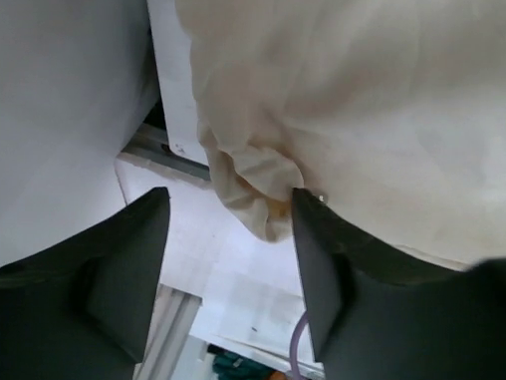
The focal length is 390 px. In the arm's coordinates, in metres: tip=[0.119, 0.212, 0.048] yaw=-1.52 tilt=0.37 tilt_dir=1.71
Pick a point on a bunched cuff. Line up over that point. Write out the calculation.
Bunched cuff: pixel (255, 192)
Where the gripper would land: (246, 154)
Error right in the picture ≈ 0.006 m
Error up in the picture ≈ -0.021 m
Picture right, in the arm's axes = (cos(yaw), sin(yaw)) = (cos(-1.52), sin(-1.52)) = (0.051, -0.999)
Picture up, in the arm's axes = (-sin(yaw), cos(yaw)) = (0.999, 0.051)
Move = error right × picture right + error up × picture up = 0.006 × (0.051, -0.999) + (-0.021) × (0.999, 0.051) = (-0.021, -0.007) m
Target = tip + move = (0.119, 0.212) + (-0.021, -0.007) = (0.098, 0.205) m
Distance to move = √((-0.021)² + (-0.007)²) = 0.022 m
Lined up already (within 0.02 m)? 0.022 ≥ 0.02, so no
